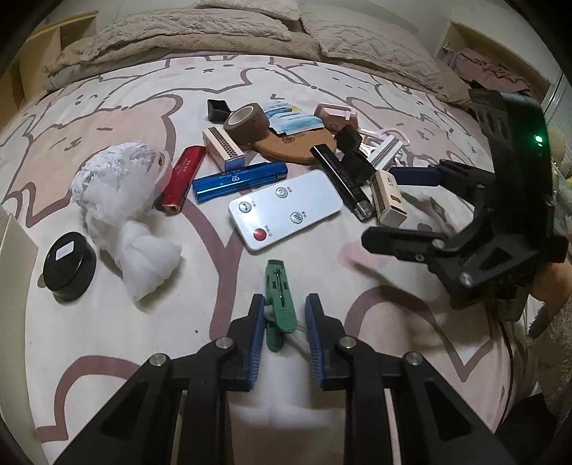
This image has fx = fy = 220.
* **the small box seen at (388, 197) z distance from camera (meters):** 0.163
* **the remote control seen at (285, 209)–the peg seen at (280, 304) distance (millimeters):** 74
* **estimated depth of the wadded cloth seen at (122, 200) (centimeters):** 10.2
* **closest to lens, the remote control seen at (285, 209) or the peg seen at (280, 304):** peg
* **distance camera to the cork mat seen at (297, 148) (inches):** 7.9
